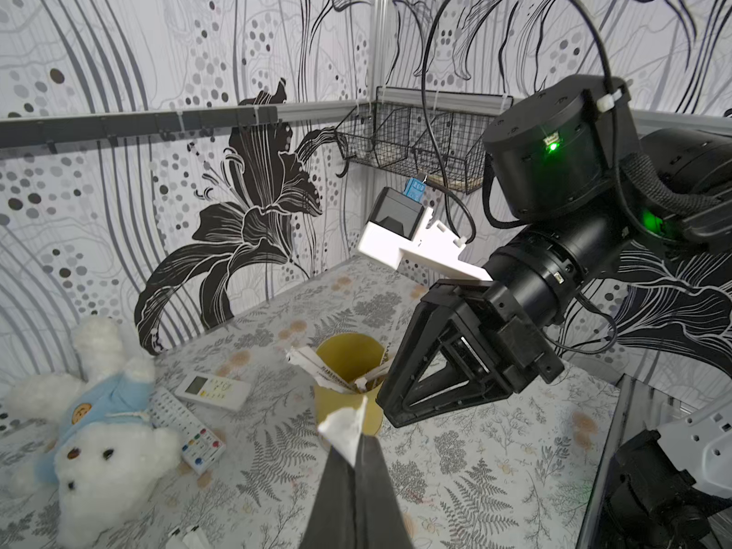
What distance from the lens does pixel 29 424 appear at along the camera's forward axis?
1.597ft

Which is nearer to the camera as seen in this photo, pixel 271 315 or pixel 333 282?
pixel 271 315

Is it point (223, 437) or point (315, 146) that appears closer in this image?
point (223, 437)

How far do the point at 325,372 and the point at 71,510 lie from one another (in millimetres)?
336

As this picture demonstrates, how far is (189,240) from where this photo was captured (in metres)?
0.62

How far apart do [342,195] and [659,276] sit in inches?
28.11

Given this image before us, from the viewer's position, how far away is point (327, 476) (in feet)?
0.25

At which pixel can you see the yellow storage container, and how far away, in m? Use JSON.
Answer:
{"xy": [347, 361], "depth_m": 0.506}

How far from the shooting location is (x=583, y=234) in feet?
0.70

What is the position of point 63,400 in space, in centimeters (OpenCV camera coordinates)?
(-48.1, 18.8, 46.5)

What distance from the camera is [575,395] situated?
0.63 m

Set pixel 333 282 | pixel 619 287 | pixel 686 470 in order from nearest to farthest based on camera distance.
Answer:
1. pixel 686 470
2. pixel 619 287
3. pixel 333 282

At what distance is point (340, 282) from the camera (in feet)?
2.88

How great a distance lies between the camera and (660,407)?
2.030 ft

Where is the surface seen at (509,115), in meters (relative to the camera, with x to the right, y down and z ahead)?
(0.095, -0.098, 0.211)

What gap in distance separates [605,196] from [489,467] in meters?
0.44

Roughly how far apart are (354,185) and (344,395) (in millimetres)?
651

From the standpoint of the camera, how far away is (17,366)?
1.572ft
